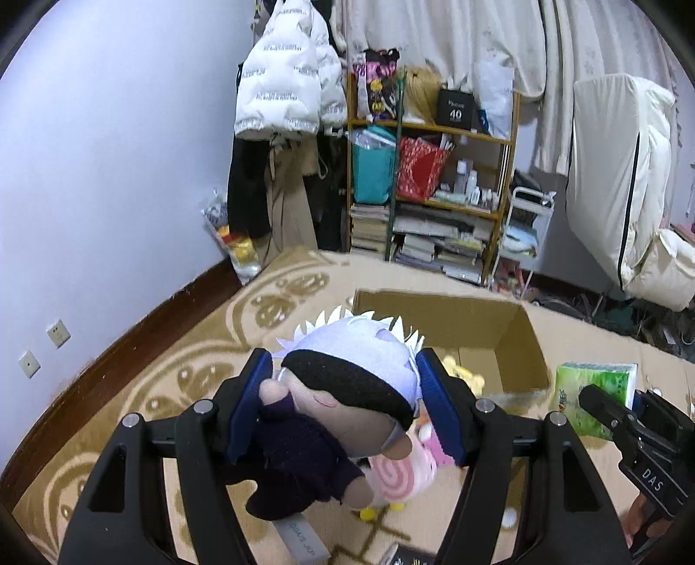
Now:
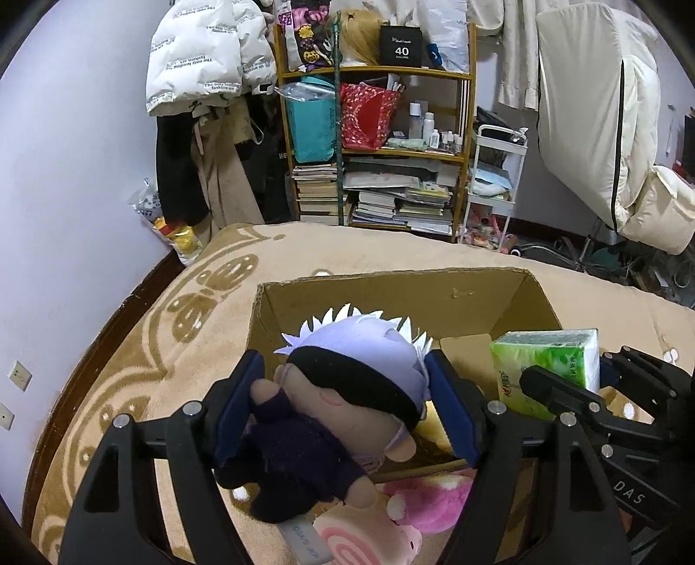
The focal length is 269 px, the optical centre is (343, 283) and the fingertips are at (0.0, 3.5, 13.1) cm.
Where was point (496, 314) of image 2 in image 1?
[495, 339]
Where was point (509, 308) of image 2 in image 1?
[505, 335]
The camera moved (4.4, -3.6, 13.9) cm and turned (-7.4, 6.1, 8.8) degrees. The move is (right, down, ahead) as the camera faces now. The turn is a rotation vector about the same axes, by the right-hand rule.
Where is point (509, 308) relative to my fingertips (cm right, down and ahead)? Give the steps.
Match in image 1: (505, 335)
Lens distortion: too large to triangulate
Depth by eye: about 24.6 cm
Right of the camera: about 17.7 cm
Down from the camera: about 2.6 cm
From the fingertips = (right, down, depth) - fingertips = (17.7, 2.6, 24.6) - (0.0, 3.5, 13.1) = (17.7, -0.9, 11.5) cm
Between the fingers? no
